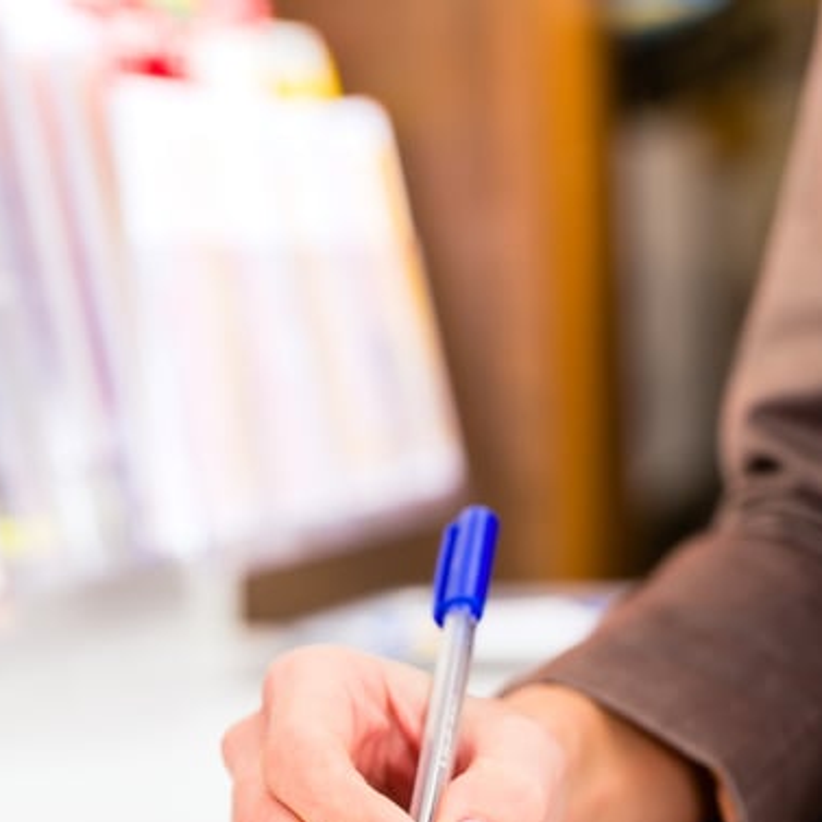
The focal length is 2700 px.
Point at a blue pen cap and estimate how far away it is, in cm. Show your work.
Pixel: (465, 561)
Edge pixels: (439, 624), (480, 504)
Apparent size = √((480 − 439)² + (624 − 504)²) = 127 px
Real size ≈ 3.7 cm
Distance from the camera = focal length × real size / apparent size = 2700 × 3.7 / 127 = 78.7 cm
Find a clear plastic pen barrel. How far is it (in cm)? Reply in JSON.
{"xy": [437, 742], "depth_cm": 75.4}
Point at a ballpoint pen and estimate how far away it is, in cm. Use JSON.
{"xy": [450, 670], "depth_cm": 76.9}
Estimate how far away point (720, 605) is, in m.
0.90
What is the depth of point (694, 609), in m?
0.90
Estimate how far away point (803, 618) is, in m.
0.91
